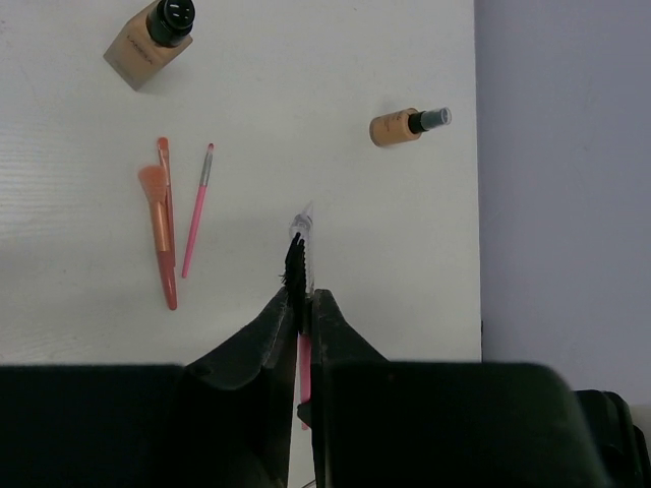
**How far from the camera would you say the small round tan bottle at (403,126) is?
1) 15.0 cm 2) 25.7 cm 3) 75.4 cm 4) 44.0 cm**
4

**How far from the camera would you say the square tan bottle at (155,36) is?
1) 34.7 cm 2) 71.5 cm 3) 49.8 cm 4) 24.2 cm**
4

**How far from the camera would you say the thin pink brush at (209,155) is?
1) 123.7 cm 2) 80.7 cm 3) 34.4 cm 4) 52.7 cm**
3

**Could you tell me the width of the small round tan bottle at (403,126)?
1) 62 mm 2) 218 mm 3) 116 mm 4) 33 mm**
4

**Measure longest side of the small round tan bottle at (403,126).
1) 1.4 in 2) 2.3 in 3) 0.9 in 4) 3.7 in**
4

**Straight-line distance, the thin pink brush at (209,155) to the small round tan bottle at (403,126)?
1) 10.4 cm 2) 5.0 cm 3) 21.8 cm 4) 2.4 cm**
3

